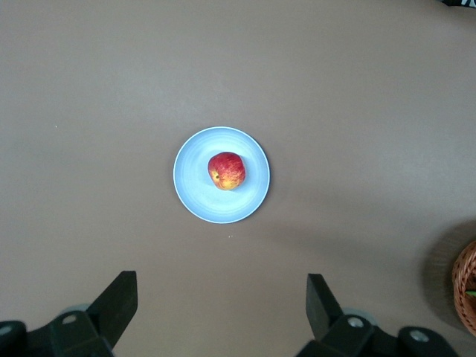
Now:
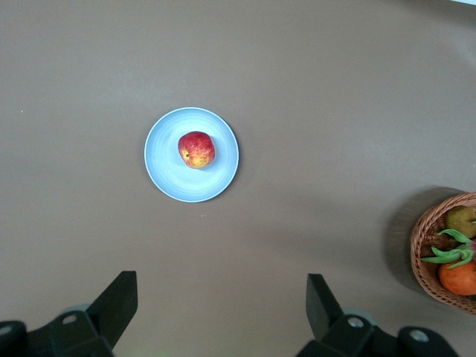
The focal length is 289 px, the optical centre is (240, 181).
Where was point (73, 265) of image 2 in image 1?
[99, 279]
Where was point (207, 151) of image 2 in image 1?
[238, 173]
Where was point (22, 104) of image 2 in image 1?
[56, 119]
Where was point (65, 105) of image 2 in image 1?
[97, 121]
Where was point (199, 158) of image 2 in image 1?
[230, 181]
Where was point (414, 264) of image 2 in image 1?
[458, 301]
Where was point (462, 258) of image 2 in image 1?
out of view
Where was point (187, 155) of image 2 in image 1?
[217, 176]
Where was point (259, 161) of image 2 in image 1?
[290, 183]
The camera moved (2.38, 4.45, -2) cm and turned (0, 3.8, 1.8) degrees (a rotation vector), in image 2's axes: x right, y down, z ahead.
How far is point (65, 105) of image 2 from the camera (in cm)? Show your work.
In image 1: (97, 121)
Lens distortion: small
Without the rotation = (97, 121) rotated by (0, -3.8, -1.8) degrees = (70, 124)
Shift in y = 124 − 105 = 19 px
Pixels from centre = 124 − 181 = -57 px
Depth = (focal length × move down − pixels from centre × move ahead) ÷ shift = (289 × 4.45 − (-57) × (-2)) ÷ 19 = (1286.05 − 114) ÷ 19 = 1172.05 ÷ 19 = 61.7 cm
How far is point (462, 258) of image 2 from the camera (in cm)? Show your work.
In image 1: out of view, so can't triangulate
Estimated depth ≈ 57.0 cm
